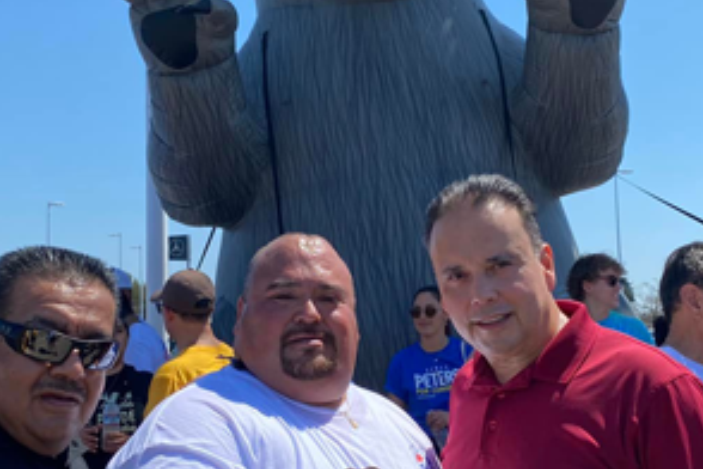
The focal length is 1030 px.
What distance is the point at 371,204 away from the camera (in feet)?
14.2

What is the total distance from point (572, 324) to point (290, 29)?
3.25 m

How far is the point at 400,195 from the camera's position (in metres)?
4.32

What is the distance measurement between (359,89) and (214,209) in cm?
85

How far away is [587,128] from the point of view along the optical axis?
173 inches

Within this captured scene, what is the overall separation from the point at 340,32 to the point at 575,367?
3.17 metres

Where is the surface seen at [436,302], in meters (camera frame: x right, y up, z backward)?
(0.34, -0.27, -4.12)

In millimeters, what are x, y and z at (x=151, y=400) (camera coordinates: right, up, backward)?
(-670, -557, -3437)

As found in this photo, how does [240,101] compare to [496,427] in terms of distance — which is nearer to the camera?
[496,427]

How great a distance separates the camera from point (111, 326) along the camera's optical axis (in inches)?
58.8

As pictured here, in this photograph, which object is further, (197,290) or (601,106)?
(601,106)

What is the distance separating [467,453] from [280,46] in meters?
3.21

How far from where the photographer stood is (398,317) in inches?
169

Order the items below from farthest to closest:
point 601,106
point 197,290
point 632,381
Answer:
point 601,106 → point 197,290 → point 632,381

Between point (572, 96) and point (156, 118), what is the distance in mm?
1733

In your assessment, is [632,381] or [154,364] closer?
[632,381]

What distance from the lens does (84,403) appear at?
1.46m

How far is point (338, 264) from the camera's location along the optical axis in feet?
5.77

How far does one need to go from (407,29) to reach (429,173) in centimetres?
65

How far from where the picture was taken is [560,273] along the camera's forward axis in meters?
4.57

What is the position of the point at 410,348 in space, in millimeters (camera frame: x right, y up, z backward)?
(237, -461, -4182)

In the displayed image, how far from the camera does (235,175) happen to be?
4.41 m

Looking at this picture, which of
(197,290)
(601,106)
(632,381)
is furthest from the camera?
(601,106)
